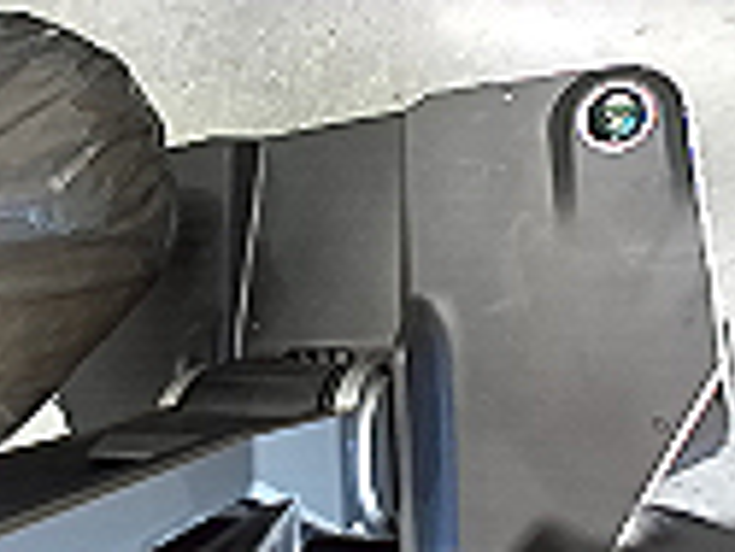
1. From this vantage point, how far off is pixel (x=202, y=261)?
53.2 cm
2. depth of pixel (x=632, y=372)
36.6 cm
3. Is pixel (x=67, y=443) located more distant from the camera compared to pixel (x=585, y=437)?
no
4. what depth is pixel (x=579, y=202) at
39.9 cm
5. Pixel (x=508, y=449) from pixel (x=67, y=443), distance?
28.5 cm
6. Tell me the distance between the camera and pixel (x=508, y=449).
38.3 cm
